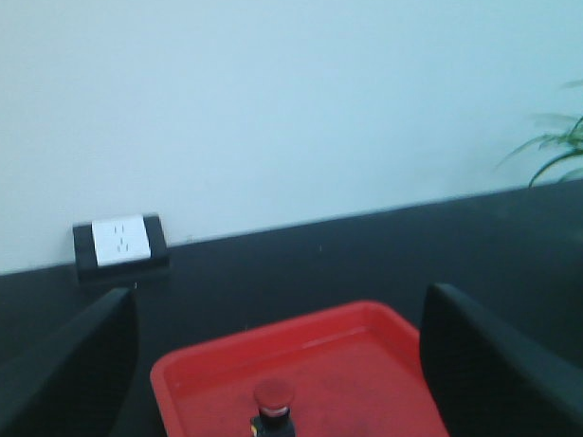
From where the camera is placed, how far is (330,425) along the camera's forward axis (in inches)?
20.16

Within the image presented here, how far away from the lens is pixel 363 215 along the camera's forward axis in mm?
1086

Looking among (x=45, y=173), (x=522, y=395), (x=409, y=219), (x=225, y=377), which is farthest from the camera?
(x=409, y=219)

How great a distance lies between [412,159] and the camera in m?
1.109

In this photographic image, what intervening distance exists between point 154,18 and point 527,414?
0.812 metres

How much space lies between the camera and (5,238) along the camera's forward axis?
30.84 inches

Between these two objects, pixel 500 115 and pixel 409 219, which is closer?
pixel 409 219

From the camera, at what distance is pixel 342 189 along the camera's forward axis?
41.36 inches

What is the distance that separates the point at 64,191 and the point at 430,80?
0.784 meters

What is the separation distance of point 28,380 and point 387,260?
0.838 meters

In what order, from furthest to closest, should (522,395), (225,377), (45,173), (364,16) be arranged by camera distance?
(364,16), (45,173), (225,377), (522,395)

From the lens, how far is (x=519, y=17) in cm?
107.1

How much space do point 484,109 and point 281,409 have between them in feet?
3.153

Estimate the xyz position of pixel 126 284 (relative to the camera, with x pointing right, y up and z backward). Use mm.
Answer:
(-271, -109, -774)

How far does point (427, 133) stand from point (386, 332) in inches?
23.57

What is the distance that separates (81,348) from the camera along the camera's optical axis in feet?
0.280

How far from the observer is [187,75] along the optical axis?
81.3cm

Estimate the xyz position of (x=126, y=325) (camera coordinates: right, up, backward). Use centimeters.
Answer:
(-3.5, -2.3, -10.1)

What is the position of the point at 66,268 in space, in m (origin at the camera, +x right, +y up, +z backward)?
(-0.393, -0.088, -0.822)

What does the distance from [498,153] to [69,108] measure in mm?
1015

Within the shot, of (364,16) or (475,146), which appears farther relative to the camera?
(475,146)

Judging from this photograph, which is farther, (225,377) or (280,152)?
(280,152)

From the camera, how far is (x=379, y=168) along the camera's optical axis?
1075 millimetres
